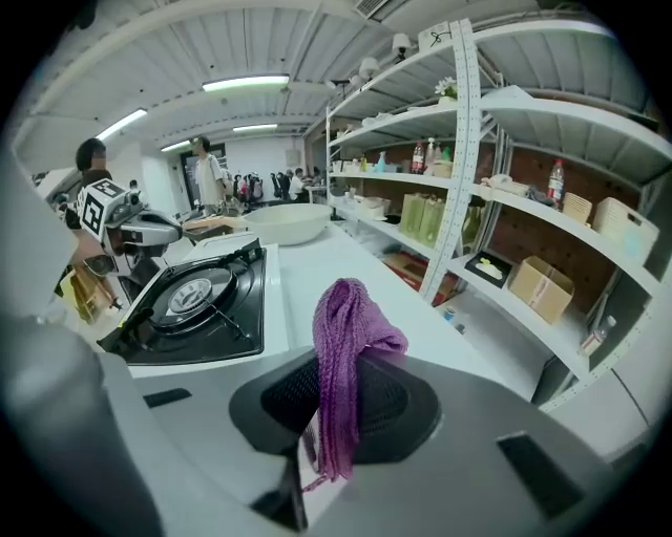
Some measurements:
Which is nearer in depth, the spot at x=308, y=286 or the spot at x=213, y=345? spot at x=213, y=345
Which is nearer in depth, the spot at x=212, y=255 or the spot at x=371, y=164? spot at x=212, y=255
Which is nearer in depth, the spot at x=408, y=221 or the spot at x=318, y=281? spot at x=318, y=281
